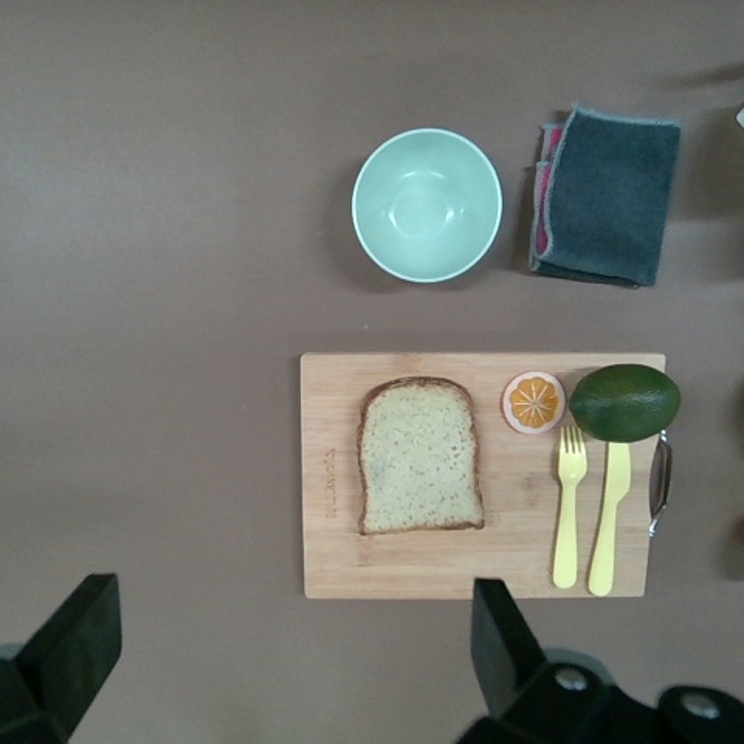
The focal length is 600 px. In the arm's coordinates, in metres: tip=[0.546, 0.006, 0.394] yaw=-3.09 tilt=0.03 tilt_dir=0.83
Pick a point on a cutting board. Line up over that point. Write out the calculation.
Cutting board: pixel (346, 564)
Where the gripper would land: (335, 381)
Gap right in the picture ≈ 0.009 m
Gap up in the picture ≈ -0.179 m
Picture right, in the arm's axes = (cos(yaw), sin(yaw)) = (cos(-3.09), sin(-3.09)) = (-0.999, -0.052)
Picture up, in the arm's axes = (-sin(yaw), cos(yaw)) = (0.052, -0.999)
Move = gap right * picture right + gap up * picture up = 0.009 * (-0.999, -0.052) + (-0.179) * (0.052, -0.999) = (-0.018, 0.178) m
New position = tip + move = (0.546, 0.006) + (-0.018, 0.178) = (0.528, 0.184) m
Distance to move = sqrt((-0.018)^2 + 0.178^2) = 0.179 m
Lined up to begin with (within 0.02 m)? 0.179 >= 0.02, so no
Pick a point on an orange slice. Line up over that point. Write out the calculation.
Orange slice: pixel (532, 403)
Where the gripper would land: (335, 381)
Gap right in the picture ≈ 0.179 m
Gap up in the picture ≈ -0.021 m
Picture right, in the arm's axes = (cos(yaw), sin(yaw)) = (cos(-3.09), sin(-3.09)) = (-0.999, -0.052)
Picture up, in the arm's axes = (-sin(yaw), cos(yaw)) = (0.052, -0.999)
Move = gap right * picture right + gap up * picture up = 0.179 * (-0.999, -0.052) + (-0.021) * (0.052, -0.999) = (-0.180, 0.012) m
New position = tip + move = (0.546, 0.006) + (-0.180, 0.012) = (0.366, 0.018) m
Distance to move = sqrt((-0.180)^2 + 0.012^2) = 0.180 m
Lined up to begin with (within 0.02 m)? 0.180 >= 0.02, so no
